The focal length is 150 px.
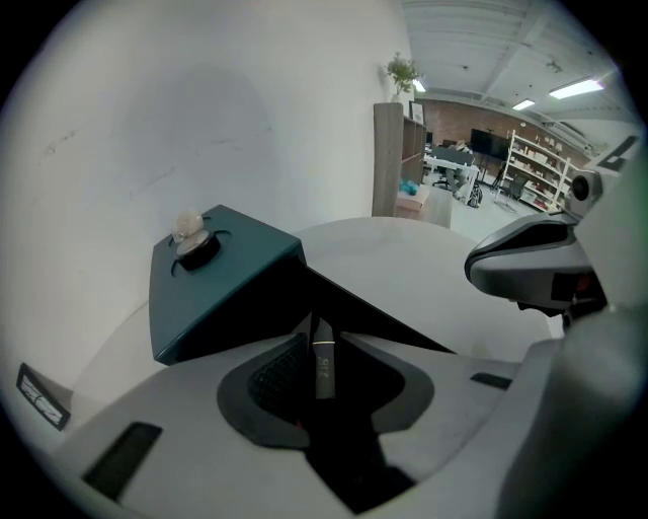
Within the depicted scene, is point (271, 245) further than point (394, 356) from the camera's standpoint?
Yes

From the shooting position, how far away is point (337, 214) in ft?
1.902

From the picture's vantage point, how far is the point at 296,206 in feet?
1.338

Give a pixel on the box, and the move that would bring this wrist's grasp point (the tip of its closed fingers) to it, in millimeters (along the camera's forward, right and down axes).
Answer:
(218,283), offset (-4, -90, -36)

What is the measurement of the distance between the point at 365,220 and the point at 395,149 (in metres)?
0.565

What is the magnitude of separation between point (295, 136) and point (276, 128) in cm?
5.5

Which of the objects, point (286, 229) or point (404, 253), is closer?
point (404, 253)

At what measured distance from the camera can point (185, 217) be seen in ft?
0.514

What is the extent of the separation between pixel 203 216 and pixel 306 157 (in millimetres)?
295

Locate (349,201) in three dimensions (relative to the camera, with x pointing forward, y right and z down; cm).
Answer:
(61.3, 11.3, -24.9)

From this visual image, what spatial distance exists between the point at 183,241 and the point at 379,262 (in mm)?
235

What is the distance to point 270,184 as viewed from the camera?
12.76 inches

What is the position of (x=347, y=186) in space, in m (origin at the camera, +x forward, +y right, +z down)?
(0.562, 0.098, -0.293)

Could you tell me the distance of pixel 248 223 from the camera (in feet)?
0.557

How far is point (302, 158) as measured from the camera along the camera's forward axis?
0.357 m

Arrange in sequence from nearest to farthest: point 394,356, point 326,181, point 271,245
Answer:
1. point 394,356
2. point 271,245
3. point 326,181

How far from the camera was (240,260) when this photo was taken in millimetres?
123

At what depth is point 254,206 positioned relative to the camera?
1.031ft

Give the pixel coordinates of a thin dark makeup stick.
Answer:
[322,368]
